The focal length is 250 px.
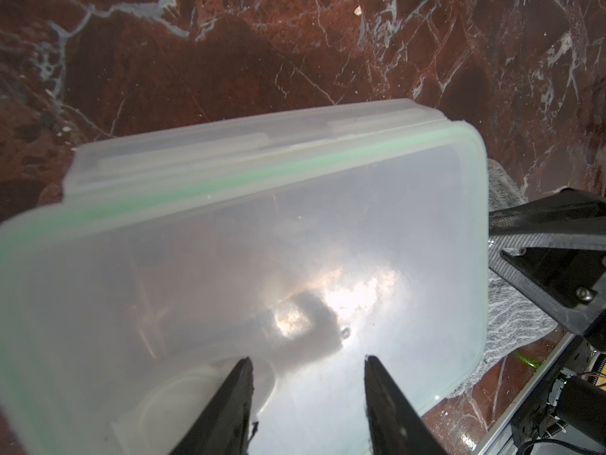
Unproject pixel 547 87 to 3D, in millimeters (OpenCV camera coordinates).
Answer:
(261, -140, 265)

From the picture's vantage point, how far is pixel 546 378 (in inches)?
14.28

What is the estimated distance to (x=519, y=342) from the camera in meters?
0.313

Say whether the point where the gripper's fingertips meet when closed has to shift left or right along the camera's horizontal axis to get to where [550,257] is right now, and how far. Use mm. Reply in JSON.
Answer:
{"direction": "right", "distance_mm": 148}

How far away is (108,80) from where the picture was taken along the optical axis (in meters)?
0.120

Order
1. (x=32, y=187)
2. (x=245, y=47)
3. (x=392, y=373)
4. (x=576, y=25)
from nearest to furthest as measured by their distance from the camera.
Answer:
(x=32, y=187), (x=245, y=47), (x=392, y=373), (x=576, y=25)

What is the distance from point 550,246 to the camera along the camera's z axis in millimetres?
138

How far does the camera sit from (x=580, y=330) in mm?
143

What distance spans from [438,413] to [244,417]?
28.2 centimetres

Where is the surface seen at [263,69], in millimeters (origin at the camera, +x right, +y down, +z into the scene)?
(-22, -85, 146)

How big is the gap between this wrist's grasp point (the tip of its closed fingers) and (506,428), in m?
0.429

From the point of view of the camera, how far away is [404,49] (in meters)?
0.184

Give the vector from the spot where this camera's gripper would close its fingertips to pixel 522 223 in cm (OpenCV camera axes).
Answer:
(12.7, -5.2, 5.1)

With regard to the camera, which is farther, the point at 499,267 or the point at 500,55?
the point at 500,55

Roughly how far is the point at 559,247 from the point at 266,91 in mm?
183

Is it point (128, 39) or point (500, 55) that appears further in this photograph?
point (500, 55)

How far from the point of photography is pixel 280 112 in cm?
15.3

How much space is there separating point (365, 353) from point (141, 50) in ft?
0.654

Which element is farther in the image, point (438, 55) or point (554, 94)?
point (554, 94)

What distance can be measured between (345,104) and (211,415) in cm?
16.9

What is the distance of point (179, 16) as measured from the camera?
12.6 cm

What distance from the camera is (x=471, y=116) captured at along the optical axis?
0.734 ft

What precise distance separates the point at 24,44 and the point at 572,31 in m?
0.455

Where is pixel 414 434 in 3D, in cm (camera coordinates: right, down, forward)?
(2.7, 4.7, 6.1)

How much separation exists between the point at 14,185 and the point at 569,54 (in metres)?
0.475

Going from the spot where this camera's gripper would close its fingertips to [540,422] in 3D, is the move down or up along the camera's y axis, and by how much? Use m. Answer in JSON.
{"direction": "down", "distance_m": 0.212}

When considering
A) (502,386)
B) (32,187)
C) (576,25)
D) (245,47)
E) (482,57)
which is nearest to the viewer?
(32,187)
